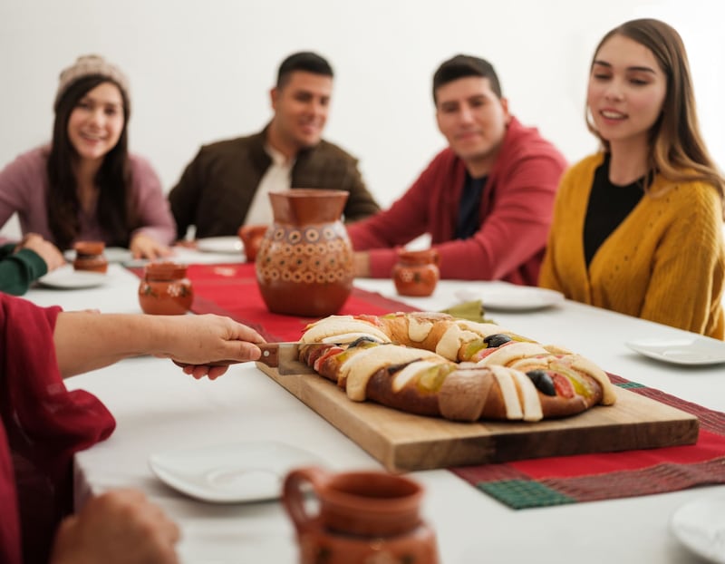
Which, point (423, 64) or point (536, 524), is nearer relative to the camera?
point (536, 524)

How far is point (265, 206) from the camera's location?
3.80m

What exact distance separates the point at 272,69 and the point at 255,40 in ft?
0.59

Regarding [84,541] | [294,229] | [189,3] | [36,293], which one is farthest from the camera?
[189,3]

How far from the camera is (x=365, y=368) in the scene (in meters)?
1.04

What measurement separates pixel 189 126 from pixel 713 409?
392 centimetres

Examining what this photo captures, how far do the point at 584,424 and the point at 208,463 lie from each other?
414mm

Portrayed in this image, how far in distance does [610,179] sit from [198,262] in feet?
3.96

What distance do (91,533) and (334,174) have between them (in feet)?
10.6

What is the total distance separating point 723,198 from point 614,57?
1.41 feet

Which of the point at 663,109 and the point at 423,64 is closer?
the point at 663,109

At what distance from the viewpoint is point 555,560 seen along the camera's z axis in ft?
2.36

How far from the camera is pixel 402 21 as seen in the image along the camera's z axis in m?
5.02

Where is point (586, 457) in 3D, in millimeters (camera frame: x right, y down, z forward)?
(248, 194, 956)

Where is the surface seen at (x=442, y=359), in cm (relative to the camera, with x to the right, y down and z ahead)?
(10, 9, 105)

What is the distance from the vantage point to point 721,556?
0.69 m

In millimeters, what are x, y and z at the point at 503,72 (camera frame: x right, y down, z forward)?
(866, -1283, 5305)

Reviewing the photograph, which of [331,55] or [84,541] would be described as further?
[331,55]

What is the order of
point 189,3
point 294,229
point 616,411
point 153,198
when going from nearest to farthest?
point 616,411
point 294,229
point 153,198
point 189,3

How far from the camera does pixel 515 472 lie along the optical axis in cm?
90

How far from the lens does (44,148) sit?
3.21 meters

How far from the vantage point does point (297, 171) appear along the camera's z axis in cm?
382

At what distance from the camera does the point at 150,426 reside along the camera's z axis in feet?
3.47
